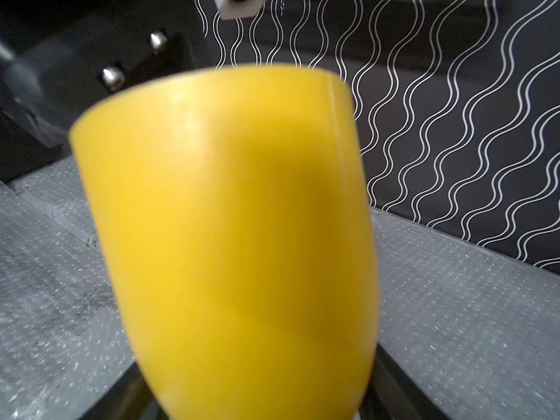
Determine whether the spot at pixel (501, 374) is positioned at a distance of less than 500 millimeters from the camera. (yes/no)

Yes.

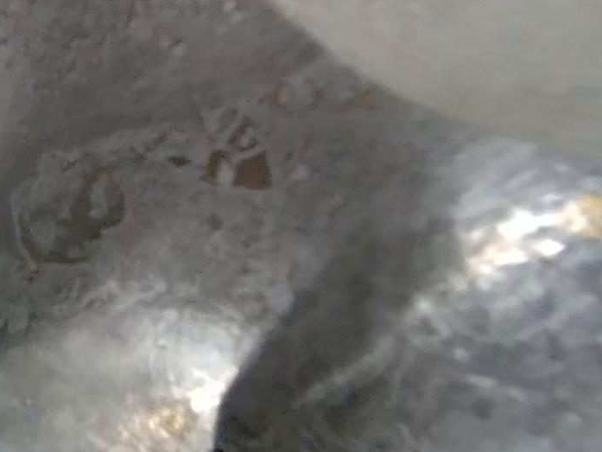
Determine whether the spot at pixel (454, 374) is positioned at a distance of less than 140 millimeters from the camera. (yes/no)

Yes.

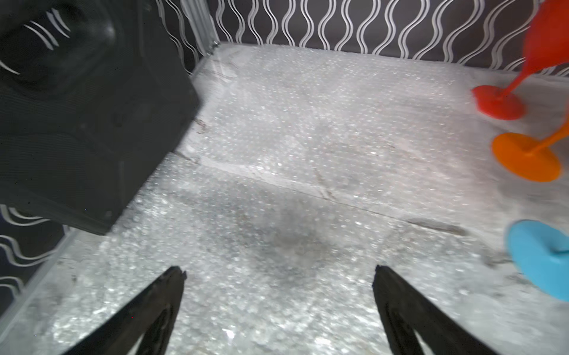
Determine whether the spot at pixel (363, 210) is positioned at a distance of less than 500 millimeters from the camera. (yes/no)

Yes.

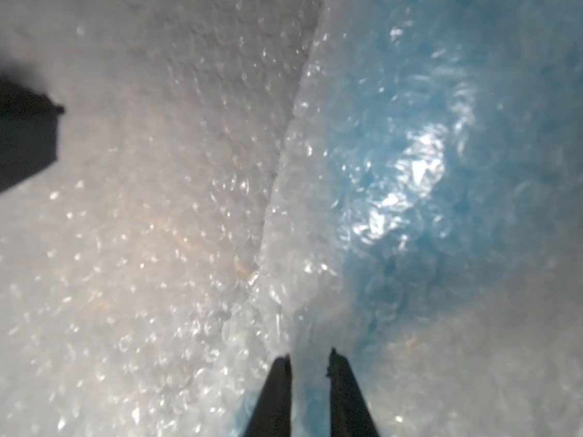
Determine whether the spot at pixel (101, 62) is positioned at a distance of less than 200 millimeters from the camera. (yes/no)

Yes.

